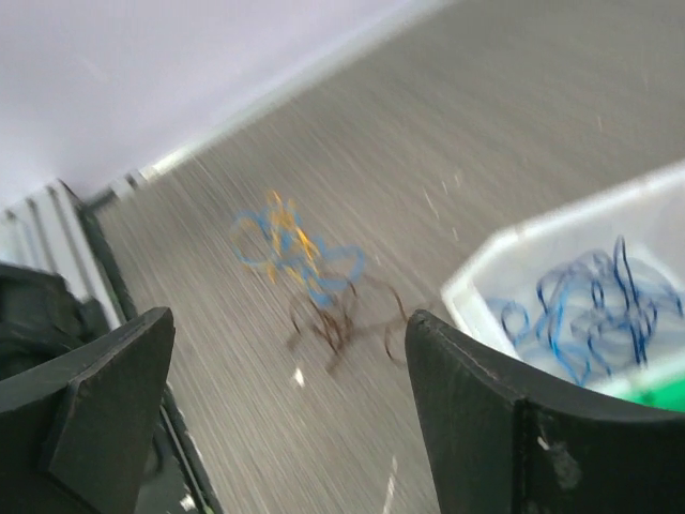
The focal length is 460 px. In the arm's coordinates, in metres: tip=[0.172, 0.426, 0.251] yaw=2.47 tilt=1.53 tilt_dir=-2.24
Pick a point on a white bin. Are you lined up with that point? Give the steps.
White bin: pixel (680, 218)
Where the gripper would land if it went straight down: (367, 479)
Error right in the picture ~ 0.240 m
Error up in the picture ~ 0.140 m
Picture right, in the arm's axes = (cos(yaw), sin(yaw)) = (cos(2.47), sin(2.47)) = (-0.783, 0.622)
Picture up, in the arm's axes = (-sin(yaw), cos(yaw)) = (-0.622, -0.783)
Move = error right * picture right + error up * picture up = 0.240 * (-0.783, 0.622) + 0.140 * (-0.622, -0.783) = (-0.275, 0.040) m
Goal = tip + move = (0.172, 0.426) + (-0.275, 0.040) = (-0.103, 0.466) m
Distance to move = sqrt((-0.275)**2 + 0.040**2) = 0.278 m
Lined up (within 0.02 m)? 0.278 >= 0.02, so no
